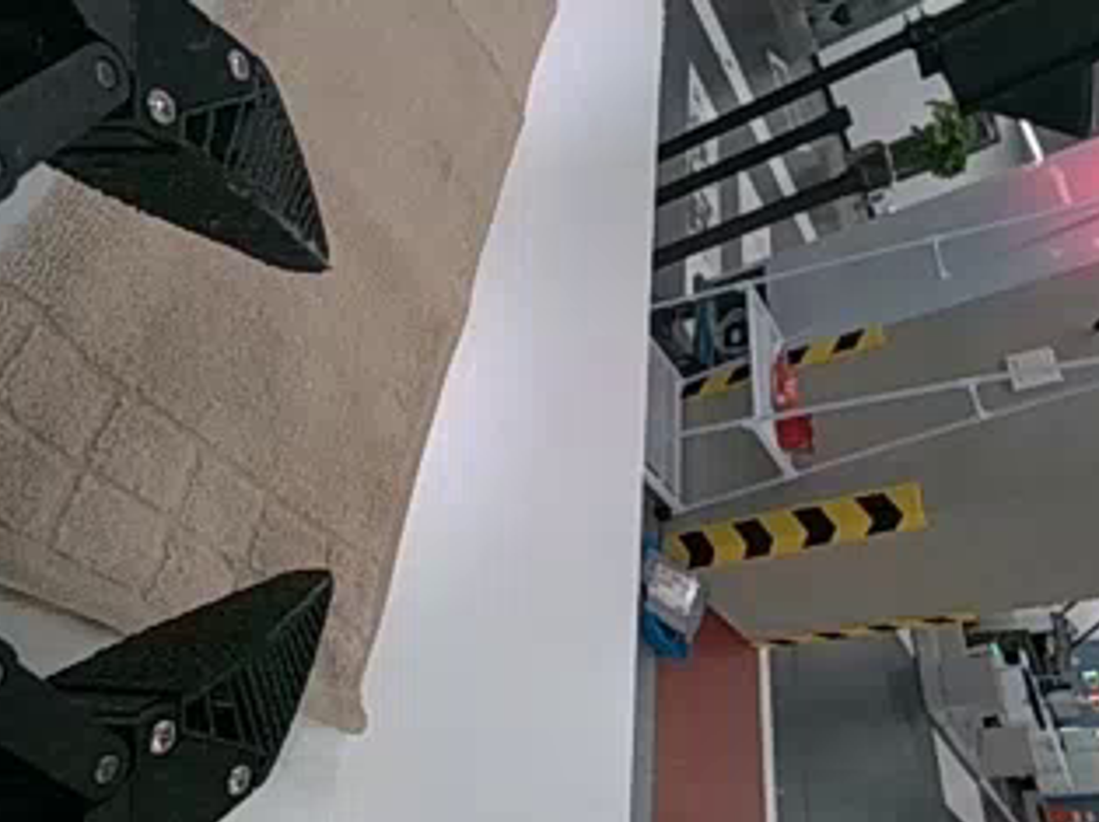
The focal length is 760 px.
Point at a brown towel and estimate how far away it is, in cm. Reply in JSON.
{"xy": [211, 386], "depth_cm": 25.3}
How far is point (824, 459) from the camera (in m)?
2.278
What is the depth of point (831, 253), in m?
2.773
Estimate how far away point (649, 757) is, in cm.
210.5
